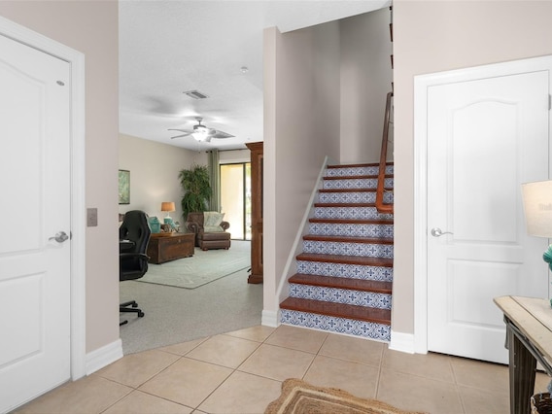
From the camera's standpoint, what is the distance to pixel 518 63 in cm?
220

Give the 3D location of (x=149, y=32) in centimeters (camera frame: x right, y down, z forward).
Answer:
(-129, -177, 306)

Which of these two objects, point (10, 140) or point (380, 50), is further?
point (380, 50)

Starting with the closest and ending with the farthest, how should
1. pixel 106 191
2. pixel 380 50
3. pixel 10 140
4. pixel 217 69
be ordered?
pixel 10 140
pixel 106 191
pixel 217 69
pixel 380 50

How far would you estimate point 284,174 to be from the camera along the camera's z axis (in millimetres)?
3183

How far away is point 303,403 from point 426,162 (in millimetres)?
1917

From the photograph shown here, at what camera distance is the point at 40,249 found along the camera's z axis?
1828 mm

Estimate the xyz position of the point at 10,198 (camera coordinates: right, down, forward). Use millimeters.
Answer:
(-1515, -47, 1678)

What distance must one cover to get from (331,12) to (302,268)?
2.52 meters

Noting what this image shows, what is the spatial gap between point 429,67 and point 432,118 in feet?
1.27

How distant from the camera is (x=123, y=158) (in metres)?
7.38

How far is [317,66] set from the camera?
425 cm

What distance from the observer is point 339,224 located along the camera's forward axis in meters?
3.64

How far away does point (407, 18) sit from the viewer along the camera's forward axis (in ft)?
8.08

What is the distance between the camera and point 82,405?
175cm

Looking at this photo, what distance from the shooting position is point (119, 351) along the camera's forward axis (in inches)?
90.6

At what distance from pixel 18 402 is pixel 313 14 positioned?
3.58 m

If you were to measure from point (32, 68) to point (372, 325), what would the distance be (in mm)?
3070

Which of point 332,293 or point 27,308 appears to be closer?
point 27,308

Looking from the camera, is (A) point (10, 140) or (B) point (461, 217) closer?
(A) point (10, 140)

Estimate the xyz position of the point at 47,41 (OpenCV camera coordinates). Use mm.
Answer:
(-1421, -1027, 1837)

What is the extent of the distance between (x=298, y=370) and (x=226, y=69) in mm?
3631

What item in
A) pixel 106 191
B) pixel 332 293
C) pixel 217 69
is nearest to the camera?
pixel 106 191
